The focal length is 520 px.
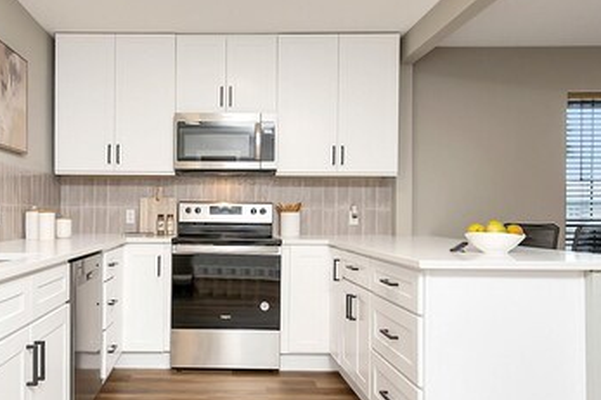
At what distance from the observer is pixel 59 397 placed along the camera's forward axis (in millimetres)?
2046

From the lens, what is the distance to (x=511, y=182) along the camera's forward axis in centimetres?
463

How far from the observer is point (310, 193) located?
4243mm

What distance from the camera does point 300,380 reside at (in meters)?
3.44

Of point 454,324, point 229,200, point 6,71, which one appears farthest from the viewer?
point 229,200

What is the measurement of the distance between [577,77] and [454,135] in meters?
1.09

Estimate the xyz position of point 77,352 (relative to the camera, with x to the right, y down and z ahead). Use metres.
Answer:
(-1.00, 0.68, 2.22)

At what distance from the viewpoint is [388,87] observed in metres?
4.00

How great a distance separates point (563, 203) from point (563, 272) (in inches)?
109

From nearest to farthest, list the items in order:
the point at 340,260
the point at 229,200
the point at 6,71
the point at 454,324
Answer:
the point at 454,324, the point at 6,71, the point at 340,260, the point at 229,200

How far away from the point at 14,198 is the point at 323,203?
2321 mm

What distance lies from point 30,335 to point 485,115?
394cm

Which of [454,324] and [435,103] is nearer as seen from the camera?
[454,324]

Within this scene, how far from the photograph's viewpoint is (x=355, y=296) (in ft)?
9.85

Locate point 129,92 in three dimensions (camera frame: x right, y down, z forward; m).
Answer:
(-1.27, -0.80, 3.67)

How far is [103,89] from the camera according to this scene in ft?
11.9

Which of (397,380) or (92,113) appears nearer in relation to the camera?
(397,380)

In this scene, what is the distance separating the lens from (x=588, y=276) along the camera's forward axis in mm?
2180

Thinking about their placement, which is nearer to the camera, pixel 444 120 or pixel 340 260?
pixel 340 260

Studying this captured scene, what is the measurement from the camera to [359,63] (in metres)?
3.97

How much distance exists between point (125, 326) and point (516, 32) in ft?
11.6

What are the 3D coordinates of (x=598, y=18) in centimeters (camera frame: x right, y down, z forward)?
(195, -124, 395)

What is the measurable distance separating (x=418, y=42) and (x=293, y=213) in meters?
1.51
